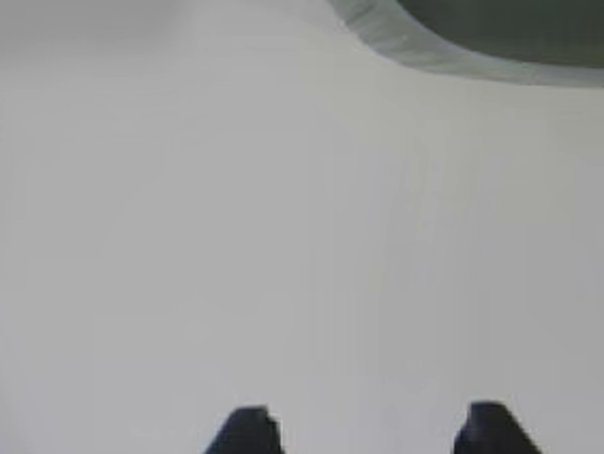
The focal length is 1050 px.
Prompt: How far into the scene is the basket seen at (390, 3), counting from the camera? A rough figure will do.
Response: 210 millimetres

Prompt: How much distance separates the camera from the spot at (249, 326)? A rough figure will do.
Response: 296 millimetres

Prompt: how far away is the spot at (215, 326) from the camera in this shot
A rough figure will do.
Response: 295 millimetres

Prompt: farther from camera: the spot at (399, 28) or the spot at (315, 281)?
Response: The spot at (315, 281)

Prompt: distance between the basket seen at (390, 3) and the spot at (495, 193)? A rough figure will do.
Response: 110 millimetres

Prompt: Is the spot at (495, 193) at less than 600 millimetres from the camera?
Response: Yes

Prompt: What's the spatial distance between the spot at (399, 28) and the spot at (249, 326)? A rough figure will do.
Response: 110 millimetres

